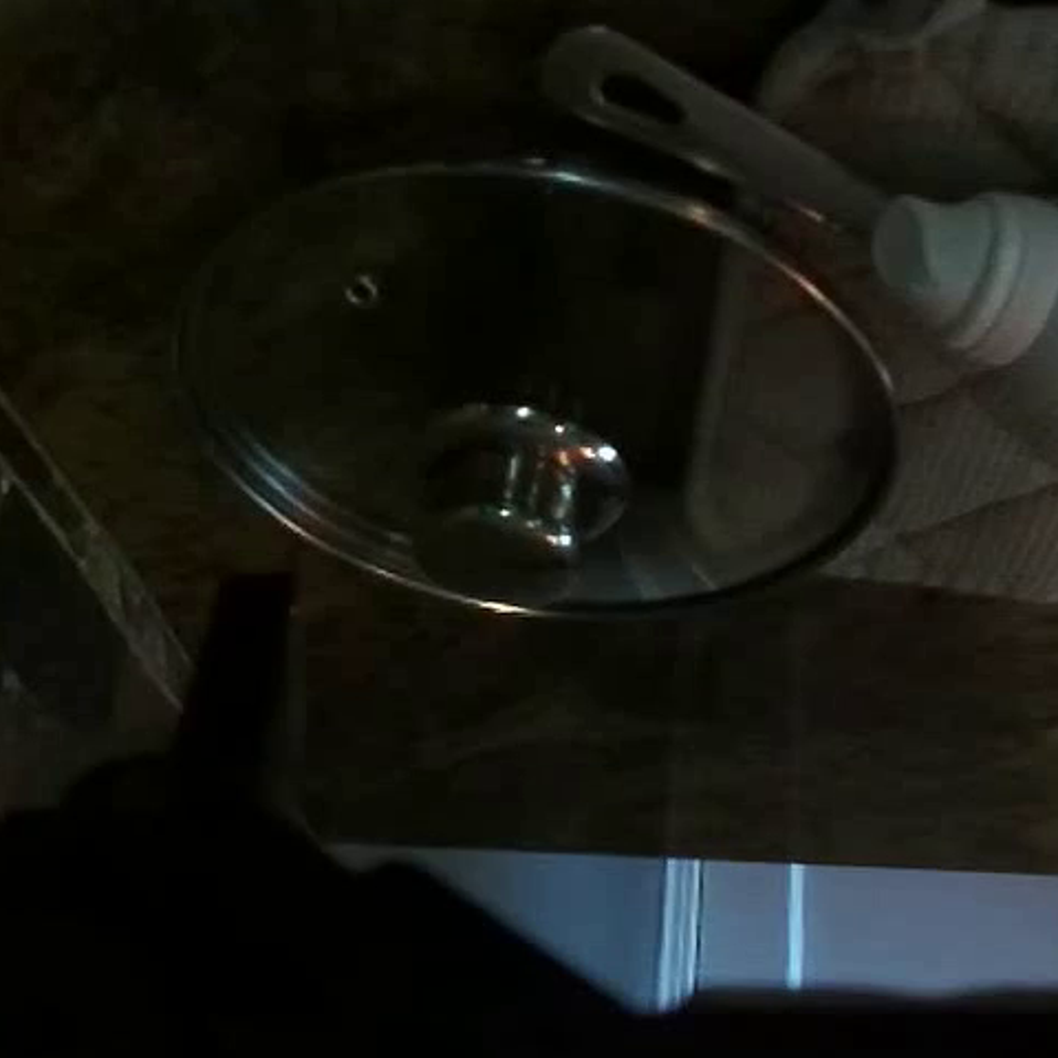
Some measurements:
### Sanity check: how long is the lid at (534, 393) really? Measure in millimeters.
about 188 millimeters

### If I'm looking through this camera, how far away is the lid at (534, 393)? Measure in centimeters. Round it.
about 43 centimeters

